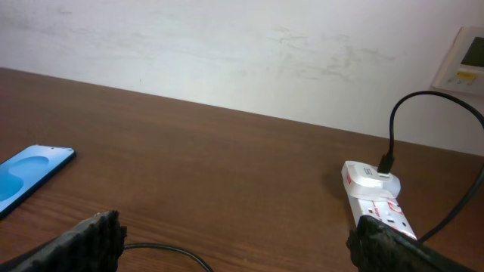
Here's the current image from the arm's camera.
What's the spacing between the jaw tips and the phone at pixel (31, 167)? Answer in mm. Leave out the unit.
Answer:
385
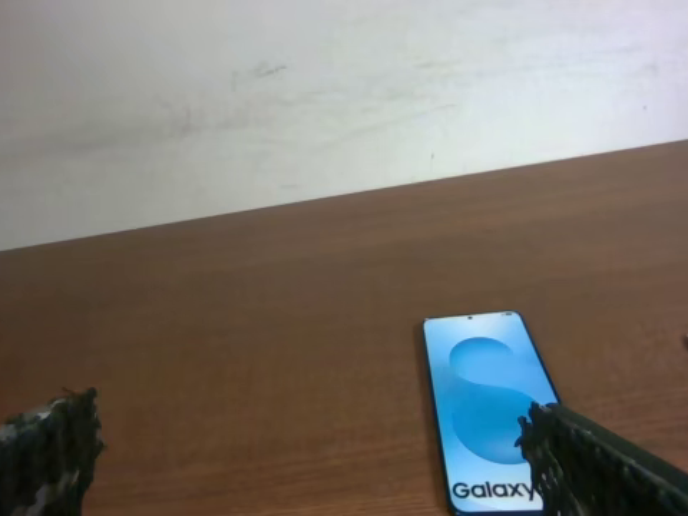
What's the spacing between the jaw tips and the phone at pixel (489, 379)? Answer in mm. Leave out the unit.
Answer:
249
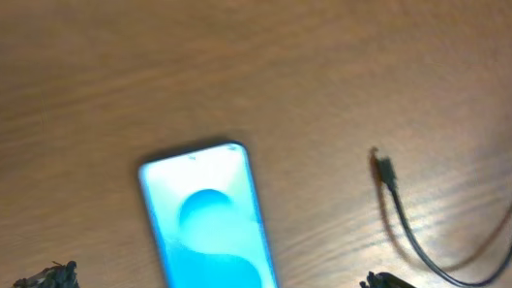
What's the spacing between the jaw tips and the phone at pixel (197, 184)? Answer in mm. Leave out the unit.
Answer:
130
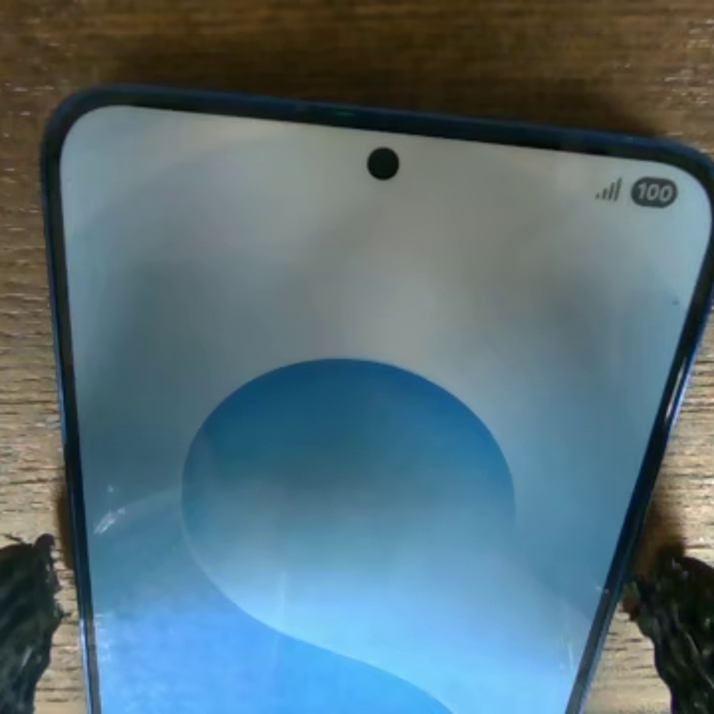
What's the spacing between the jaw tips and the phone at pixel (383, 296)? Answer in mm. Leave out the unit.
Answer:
46
